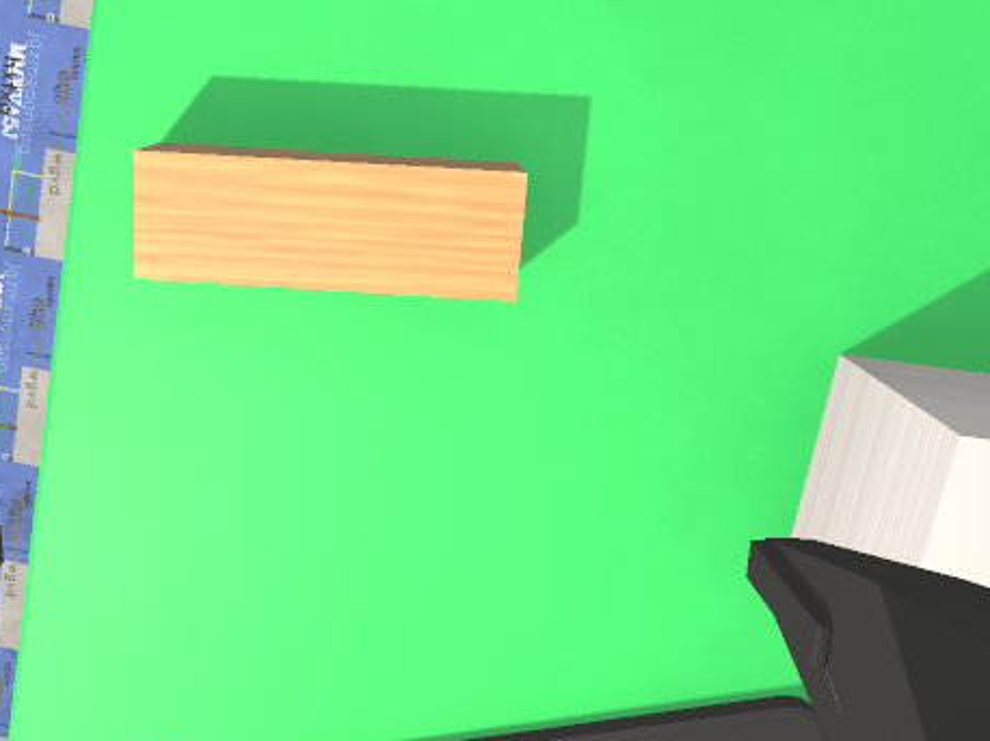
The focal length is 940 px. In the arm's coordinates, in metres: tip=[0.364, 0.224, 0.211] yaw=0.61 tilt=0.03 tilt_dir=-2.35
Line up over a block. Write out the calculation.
Block: at (329, 221)
Where the gripper would land: (393, 320)
Offset right in the picture ~ -0.015 m
Offset up in the picture ~ 0.030 m
Picture right, in the arm's axes = (cos(yaw), sin(yaw)) = (cos(0.61), sin(0.61)) = (0.820, 0.573)
Picture up, in the arm's axes = (-sin(yaw), cos(yaw)) = (-0.573, 0.820)
Move = offset right * picture right + offset up * picture up = -0.015 * (0.820, 0.573) + 0.030 * (-0.573, 0.820) = (-0.029, 0.016) m
Goal = tip + move = (0.364, 0.224) + (-0.029, 0.016) = (0.335, 0.240) m
Length of the move = sqrt((-0.029)**2 + 0.016**2) = 0.033 m
Lined up already (within 0.02 m)? 0.033 >= 0.02, so no
